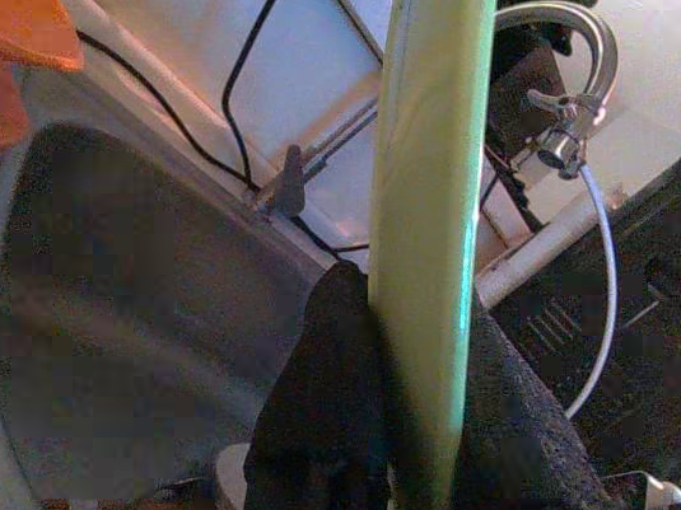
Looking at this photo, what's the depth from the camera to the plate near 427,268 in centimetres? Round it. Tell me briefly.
Estimated at 6 centimeters.
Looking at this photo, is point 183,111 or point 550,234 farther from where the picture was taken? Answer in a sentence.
Point 550,234 is deeper.
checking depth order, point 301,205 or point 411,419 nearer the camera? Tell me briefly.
Point 411,419, I think.
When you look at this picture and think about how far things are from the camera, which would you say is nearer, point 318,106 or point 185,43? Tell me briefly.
Should be point 185,43.
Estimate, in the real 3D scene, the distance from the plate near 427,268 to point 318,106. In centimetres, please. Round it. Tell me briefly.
Roughly 51 centimeters.
